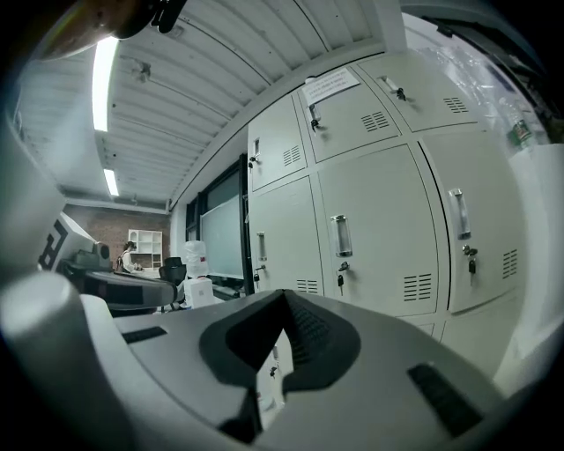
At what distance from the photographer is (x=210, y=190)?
2.752 m

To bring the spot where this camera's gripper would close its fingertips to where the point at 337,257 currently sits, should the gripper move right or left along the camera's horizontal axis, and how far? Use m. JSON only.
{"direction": "right", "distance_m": 0.148}

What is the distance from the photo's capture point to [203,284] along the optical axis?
1370 mm

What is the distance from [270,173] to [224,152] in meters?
1.844

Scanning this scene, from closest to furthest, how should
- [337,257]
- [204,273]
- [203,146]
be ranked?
[337,257]
[204,273]
[203,146]

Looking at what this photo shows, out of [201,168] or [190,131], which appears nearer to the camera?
[190,131]

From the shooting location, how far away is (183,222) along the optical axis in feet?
10.666

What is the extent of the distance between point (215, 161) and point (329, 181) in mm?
2305

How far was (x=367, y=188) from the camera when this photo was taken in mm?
299

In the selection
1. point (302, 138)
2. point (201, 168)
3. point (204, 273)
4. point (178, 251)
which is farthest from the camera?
point (178, 251)

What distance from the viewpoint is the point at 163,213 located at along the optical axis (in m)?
3.364

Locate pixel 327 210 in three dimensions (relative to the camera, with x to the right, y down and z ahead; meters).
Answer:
(0.119, -0.038, 0.359)

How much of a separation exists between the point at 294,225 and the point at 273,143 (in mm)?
366

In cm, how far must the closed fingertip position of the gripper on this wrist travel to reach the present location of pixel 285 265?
33.0

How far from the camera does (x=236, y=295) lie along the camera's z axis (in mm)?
1628

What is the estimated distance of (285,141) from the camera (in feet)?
1.544

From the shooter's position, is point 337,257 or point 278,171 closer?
point 337,257

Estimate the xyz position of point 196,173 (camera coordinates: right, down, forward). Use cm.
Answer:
(-176.0, -101.5, 227.9)

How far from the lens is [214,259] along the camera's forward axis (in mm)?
2273

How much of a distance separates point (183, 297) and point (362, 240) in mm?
2338

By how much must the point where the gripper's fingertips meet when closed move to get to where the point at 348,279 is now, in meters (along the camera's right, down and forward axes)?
(0.172, 0.088, 0.203)

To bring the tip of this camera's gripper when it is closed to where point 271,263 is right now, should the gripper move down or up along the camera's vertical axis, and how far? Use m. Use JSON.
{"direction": "down", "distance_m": 0.086}

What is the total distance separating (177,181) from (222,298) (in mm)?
2920

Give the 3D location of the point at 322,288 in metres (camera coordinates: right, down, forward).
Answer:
(0.109, 0.180, 0.347)

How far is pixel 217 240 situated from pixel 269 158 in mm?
2148

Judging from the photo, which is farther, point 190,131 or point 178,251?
point 178,251

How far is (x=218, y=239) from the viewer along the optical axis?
2.223 metres
